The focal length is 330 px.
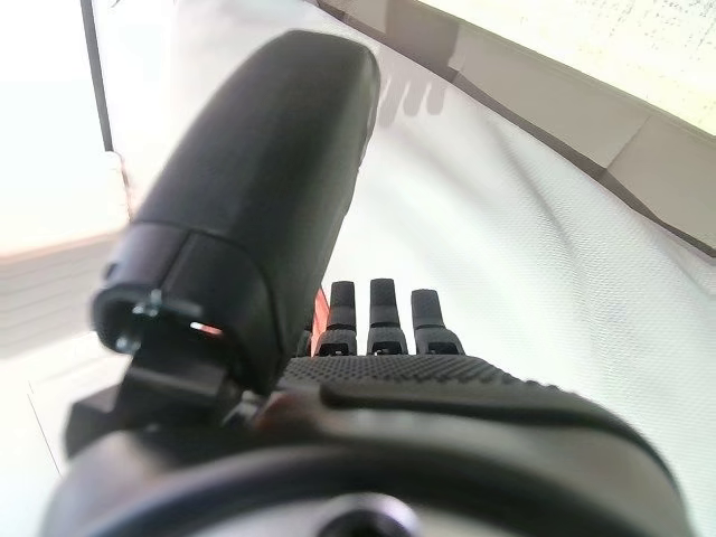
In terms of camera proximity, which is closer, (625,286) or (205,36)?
(625,286)

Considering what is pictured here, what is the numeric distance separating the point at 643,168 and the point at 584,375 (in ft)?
0.795

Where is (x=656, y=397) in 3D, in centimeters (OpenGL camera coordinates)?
(26.5, -10.7, -27.5)

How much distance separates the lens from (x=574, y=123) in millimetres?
397

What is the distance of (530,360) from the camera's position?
1.038 ft

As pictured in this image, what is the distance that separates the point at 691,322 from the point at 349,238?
0.325m

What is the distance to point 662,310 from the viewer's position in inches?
11.33

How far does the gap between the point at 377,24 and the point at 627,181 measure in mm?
399

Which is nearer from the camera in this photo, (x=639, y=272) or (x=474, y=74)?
(x=639, y=272)

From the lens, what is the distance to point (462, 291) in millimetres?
351

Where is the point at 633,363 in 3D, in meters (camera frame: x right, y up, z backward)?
(0.253, -0.081, -0.284)

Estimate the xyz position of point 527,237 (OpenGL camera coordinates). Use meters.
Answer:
(0.192, 0.028, -0.333)

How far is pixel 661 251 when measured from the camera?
31.1 cm

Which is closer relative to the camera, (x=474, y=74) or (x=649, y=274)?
(x=649, y=274)

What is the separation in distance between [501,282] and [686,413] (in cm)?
16.8

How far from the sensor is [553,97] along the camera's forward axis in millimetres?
412

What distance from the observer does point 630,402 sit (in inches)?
11.06

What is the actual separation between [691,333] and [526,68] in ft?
1.139

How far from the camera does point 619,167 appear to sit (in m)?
0.375

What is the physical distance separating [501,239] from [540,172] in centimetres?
9.1

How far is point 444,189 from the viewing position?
378 millimetres
